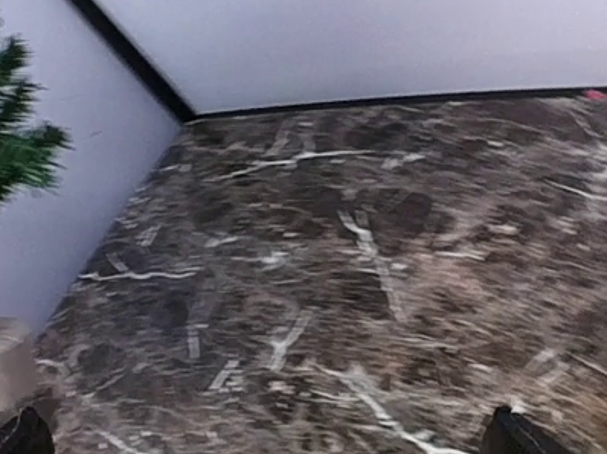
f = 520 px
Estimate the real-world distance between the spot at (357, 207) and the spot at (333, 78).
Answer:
23.9 cm or so.
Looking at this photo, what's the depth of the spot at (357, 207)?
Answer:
I'd say 56.7 cm.
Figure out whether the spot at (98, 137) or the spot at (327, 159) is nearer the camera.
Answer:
The spot at (327, 159) is the nearer one.
